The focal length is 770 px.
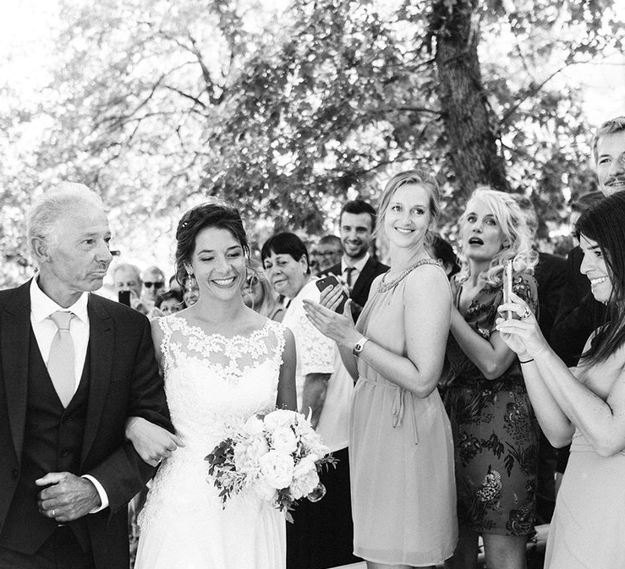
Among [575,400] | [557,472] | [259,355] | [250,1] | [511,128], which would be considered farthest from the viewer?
[250,1]

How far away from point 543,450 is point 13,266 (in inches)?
420

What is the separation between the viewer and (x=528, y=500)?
12.1 ft

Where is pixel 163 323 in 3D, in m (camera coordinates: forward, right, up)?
(3.41, -0.66, -0.17)

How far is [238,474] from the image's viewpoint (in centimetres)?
295

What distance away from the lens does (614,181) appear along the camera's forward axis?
3.76 m

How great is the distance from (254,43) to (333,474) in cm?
644

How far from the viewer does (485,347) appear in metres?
3.74

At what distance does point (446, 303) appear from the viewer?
357cm

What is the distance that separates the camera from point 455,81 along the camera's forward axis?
26.9 feet

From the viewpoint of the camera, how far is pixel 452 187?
8.62 metres

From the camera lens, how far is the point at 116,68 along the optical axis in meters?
14.0

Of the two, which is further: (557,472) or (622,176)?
(557,472)

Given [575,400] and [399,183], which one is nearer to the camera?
[575,400]

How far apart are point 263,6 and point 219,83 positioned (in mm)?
4288

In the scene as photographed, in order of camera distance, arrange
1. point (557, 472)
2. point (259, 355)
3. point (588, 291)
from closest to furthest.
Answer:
point (259, 355), point (588, 291), point (557, 472)

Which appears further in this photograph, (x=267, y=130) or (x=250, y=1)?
(x=250, y=1)

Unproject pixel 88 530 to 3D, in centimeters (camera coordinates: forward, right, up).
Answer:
(289, -84, -92)

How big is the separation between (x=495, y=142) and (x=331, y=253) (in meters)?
2.13

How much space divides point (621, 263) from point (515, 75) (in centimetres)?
689

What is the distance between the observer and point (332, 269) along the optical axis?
286 inches

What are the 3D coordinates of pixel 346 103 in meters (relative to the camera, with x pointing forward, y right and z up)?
(8.41, 0.37, 1.98)

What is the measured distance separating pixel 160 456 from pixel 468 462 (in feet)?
5.27
